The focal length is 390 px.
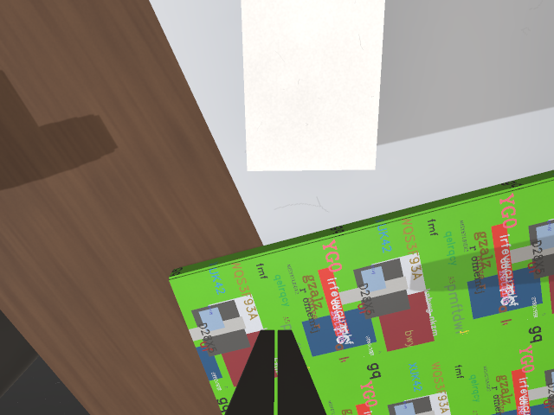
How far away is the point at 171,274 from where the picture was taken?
6.96 inches

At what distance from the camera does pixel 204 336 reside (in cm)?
18.2

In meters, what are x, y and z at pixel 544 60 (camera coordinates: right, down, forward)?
(0.106, -0.058, 0.155)

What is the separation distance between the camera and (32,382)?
52.08 inches

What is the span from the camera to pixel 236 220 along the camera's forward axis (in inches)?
6.96

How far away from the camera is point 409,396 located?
19.0 cm

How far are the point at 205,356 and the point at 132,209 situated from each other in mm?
77

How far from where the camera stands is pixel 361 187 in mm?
171

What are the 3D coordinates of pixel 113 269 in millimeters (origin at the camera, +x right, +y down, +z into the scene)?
(-77, 29, 184)

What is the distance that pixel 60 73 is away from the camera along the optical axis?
0.160 m

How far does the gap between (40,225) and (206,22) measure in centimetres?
11.6

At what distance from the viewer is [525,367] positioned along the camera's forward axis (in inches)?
7.28

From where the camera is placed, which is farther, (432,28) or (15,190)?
(15,190)

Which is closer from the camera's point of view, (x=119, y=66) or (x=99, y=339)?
(x=119, y=66)

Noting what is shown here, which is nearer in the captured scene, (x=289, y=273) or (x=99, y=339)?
(x=289, y=273)

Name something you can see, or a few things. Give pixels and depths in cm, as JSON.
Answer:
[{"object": "block", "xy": [312, 83], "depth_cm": 11.9}, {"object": "book", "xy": [396, 307], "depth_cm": 17.7}]

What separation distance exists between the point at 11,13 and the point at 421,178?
0.179 meters

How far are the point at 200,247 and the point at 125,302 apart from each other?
1.87 inches
